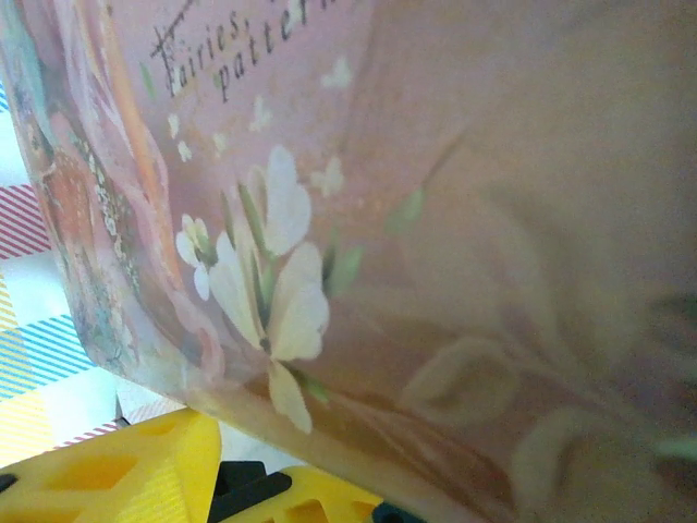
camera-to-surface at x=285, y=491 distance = 11.6 centimeters
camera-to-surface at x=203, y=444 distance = 8.3 centimeters
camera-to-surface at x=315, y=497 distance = 11.2 centimeters
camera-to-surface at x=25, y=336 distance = 54.6 centimeters
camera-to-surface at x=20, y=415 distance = 54.7 centimeters
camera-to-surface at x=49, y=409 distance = 56.9 centimeters
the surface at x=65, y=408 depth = 58.2 centimeters
